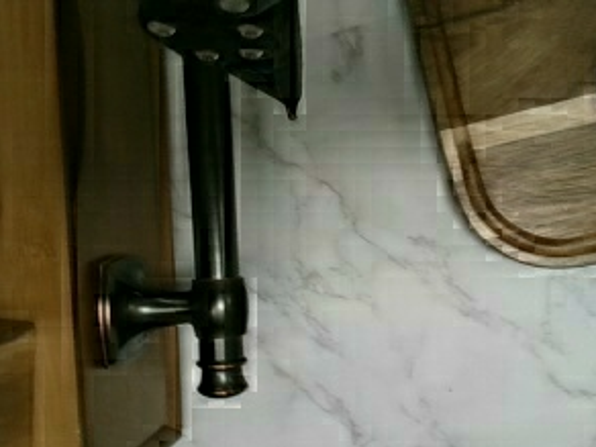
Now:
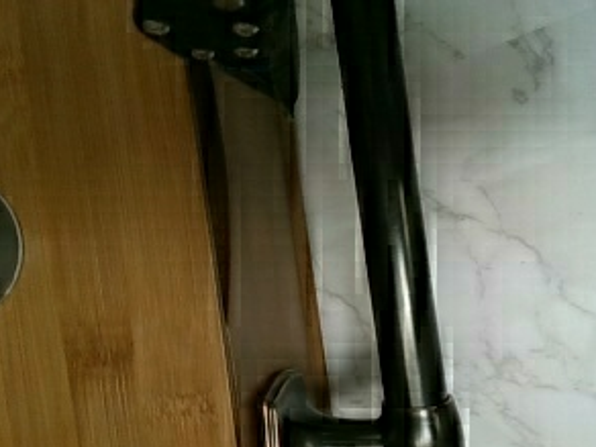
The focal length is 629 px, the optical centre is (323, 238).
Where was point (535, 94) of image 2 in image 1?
[348, 77]
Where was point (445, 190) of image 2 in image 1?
[279, 144]
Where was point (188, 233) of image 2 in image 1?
[48, 131]
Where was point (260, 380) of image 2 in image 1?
[102, 254]
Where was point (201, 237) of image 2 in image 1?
[57, 134]
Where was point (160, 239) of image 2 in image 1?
[28, 133]
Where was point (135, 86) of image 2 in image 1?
[20, 25]
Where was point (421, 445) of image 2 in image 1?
[214, 306]
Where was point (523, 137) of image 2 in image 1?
[337, 108]
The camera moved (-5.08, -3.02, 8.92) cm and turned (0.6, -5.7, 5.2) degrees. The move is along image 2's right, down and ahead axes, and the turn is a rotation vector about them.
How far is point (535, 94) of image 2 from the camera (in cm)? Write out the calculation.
Same point in image 1: (348, 77)
Lens distortion: small
Corrected for the turn = (348, 77) rotated by (-0.6, 5.7, -5.2) degrees = (396, 78)
Shift in x = 396 − 535 = -139 px
Pixels from centre = 396 − 323 = 73 px
Depth = (focal length × move right − pixels from centre × move ahead) ÷ shift = (629 × (-5.08) − 73 × 8.92) ÷ (-139) = (-3195.32 − 651.16) ÷ (-139) = -3846.48 ÷ (-139) = 27.7 cm
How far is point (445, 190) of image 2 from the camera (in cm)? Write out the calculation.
Same point in image 1: (279, 144)
Lens distortion: small
Corrected for the turn = (279, 144) rotated by (-0.6, 5.7, -5.2) degrees = (334, 152)
Shift in x = 334 − 445 = -111 px
Pixels from centre = 334 − 323 = 11 px
Depth = (focal length × move right − pixels from centre × move ahead) ÷ shift = (629 × (-5.08) − 11 × 8.92) ÷ (-111) = (-3195.32 − 98.12) ÷ (-111) = -3293.44 ÷ (-111) = 29.7 cm
